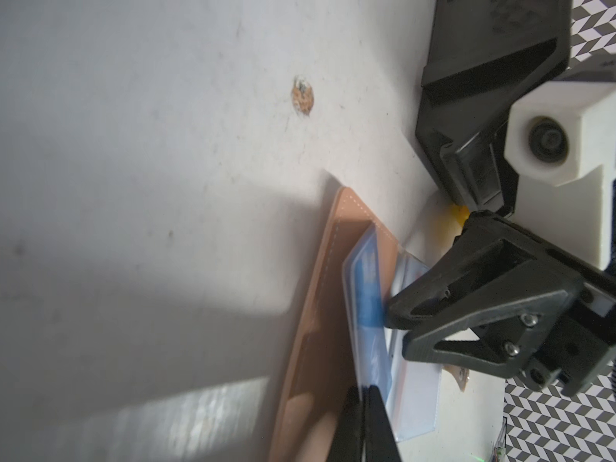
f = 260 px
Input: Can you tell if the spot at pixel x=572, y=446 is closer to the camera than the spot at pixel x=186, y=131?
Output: No
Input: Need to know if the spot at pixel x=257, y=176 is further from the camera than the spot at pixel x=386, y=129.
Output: No
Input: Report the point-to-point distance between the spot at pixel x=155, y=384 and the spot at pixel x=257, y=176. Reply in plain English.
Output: Straight-line distance, the spot at pixel x=155, y=384 to the spot at pixel x=257, y=176: 5.7 centimetres.
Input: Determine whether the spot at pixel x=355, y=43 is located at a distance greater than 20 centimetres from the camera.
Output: No
